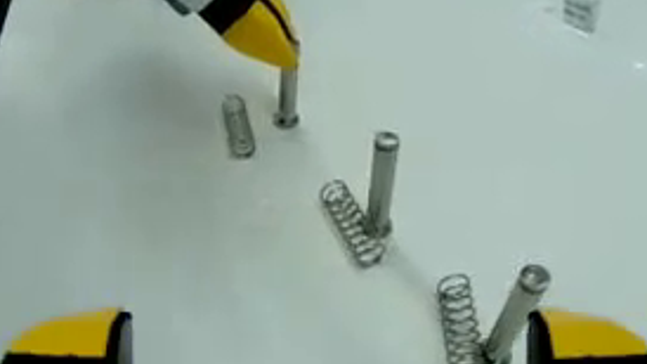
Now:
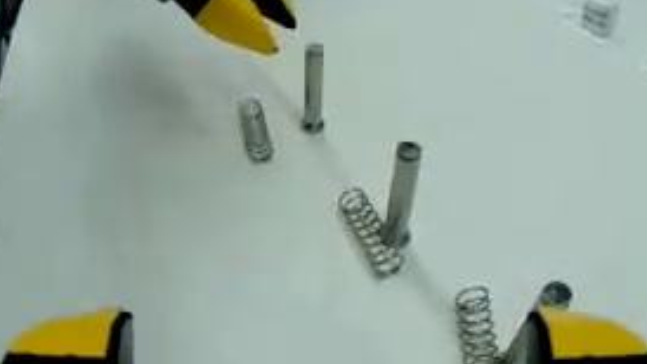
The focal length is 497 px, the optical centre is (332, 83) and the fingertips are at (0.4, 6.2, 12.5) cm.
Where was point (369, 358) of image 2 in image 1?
[353, 346]
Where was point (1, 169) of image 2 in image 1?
out of view
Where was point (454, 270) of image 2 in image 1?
[436, 259]
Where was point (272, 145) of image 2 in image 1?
[254, 141]
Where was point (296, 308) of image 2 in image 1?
[280, 299]
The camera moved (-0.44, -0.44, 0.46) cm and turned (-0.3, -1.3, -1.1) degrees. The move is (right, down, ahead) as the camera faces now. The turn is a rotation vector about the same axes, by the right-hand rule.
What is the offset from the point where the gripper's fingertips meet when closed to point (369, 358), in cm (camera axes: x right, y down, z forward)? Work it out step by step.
Same point in image 1: (353, 346)
Lens distortion: too large to triangulate
Depth ≈ 18.3 cm
Right of the camera ≈ 1.5 cm
Down from the camera ≈ 11.3 cm
Offset = (right, down, depth) - fingertips = (1.5, 11.3, 18.3) - (0.4, 6.2, 12.5) = (1.1, 5.1, 5.8) cm
Between the fingers? no
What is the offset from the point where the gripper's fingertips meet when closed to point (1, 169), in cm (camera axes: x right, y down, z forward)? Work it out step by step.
Same point in image 1: out of view, so can't triangulate
Depth ≈ 26.4 cm
Right of the camera ≈ -21.2 cm
Down from the camera ≈ 5.4 cm
Offset = (right, down, depth) - fingertips = (-21.2, 5.4, 26.4) - (0.4, 6.2, 12.5) = (-21.6, -0.8, 13.9) cm
Between the fingers? no
